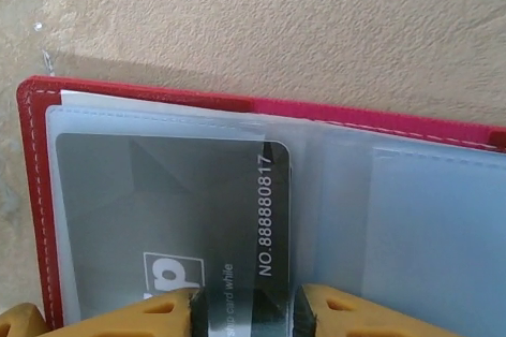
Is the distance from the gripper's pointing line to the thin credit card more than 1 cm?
yes
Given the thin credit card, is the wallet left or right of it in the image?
right
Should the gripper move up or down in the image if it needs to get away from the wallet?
down
